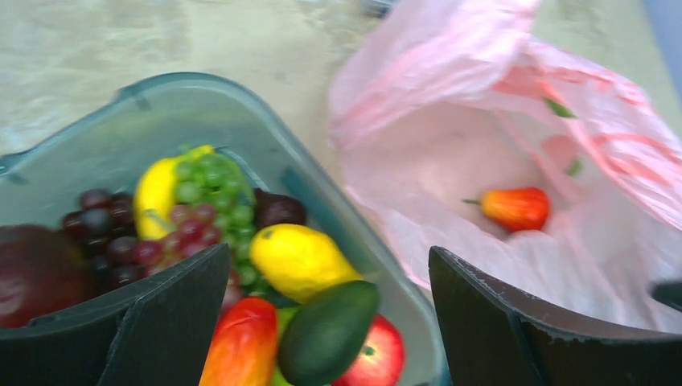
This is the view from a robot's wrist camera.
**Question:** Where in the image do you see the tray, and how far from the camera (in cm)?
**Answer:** (161, 112), 28.4 cm

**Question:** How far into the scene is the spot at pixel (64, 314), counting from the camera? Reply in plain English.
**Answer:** Its depth is about 7.6 cm.

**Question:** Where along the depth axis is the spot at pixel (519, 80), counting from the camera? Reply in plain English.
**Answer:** About 26.0 cm from the camera.

